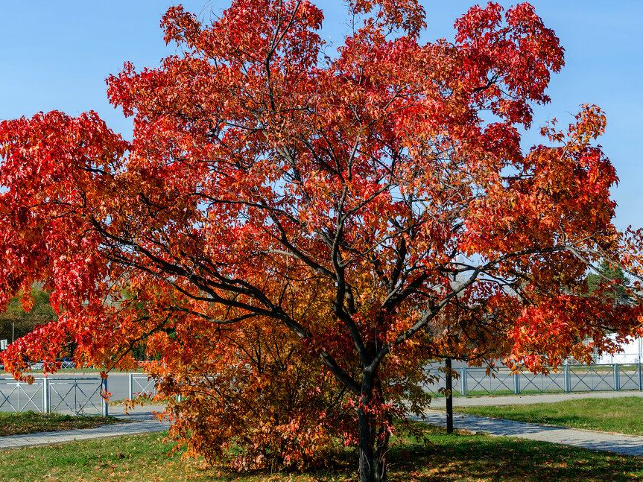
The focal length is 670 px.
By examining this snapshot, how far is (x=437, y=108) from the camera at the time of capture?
7284 millimetres

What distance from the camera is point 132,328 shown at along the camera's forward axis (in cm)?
835

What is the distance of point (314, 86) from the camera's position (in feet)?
28.8

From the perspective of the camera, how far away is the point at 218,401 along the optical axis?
9739mm

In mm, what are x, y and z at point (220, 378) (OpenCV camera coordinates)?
(-1472, 2001, 9769)

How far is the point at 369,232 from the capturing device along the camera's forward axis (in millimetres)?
7711

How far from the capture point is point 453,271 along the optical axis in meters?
8.13

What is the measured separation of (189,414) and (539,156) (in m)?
5.91

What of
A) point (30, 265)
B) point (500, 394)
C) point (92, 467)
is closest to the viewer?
point (30, 265)

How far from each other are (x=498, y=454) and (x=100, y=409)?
13204mm

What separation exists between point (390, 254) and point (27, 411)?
44.3ft

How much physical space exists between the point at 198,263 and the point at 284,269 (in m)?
1.73

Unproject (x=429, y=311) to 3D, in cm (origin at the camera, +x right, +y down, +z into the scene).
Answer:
(134, 88, 830)

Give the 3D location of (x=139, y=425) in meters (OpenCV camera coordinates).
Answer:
(-4.57, 4.62, 16.81)

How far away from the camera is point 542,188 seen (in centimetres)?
720

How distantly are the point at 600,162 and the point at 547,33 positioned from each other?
1952 millimetres

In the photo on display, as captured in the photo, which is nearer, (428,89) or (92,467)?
(428,89)

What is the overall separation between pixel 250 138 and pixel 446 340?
3.75m

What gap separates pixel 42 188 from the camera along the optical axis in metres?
6.54

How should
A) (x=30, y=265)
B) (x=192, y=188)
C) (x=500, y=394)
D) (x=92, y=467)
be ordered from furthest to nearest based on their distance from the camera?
(x=500, y=394), (x=92, y=467), (x=192, y=188), (x=30, y=265)

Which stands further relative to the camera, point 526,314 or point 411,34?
point 411,34

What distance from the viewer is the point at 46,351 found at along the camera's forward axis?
298 inches

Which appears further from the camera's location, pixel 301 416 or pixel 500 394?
pixel 500 394
